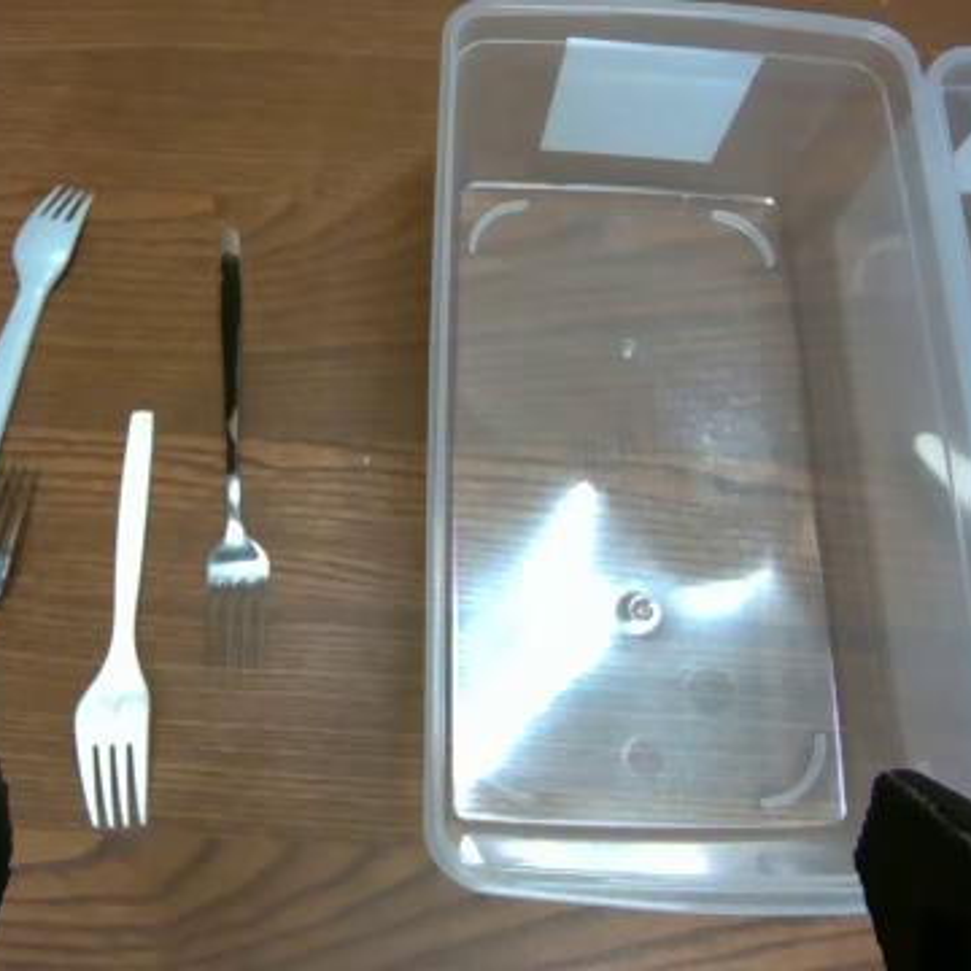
For a straight-on approach to the white plastic utensil @ (x=49, y=230), shift the end effector 177 millimetres to the left and 3 millimetres up.
Along where the gripper points, the separation between its tips and the white plastic utensil @ (x=49, y=230) is 335 millimetres.
